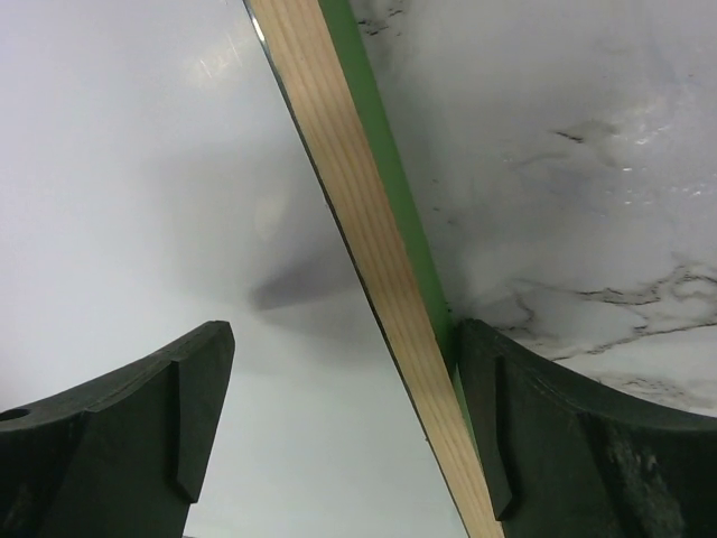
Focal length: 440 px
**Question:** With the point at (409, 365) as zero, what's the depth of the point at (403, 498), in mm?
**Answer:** 85 millimetres.

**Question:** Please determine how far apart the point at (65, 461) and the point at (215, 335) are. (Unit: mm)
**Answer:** 65 millimetres.

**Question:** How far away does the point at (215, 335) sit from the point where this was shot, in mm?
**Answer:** 129 millimetres.

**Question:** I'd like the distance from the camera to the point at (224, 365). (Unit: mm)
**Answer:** 138 millimetres.

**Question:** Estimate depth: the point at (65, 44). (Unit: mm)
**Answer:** 130 millimetres.

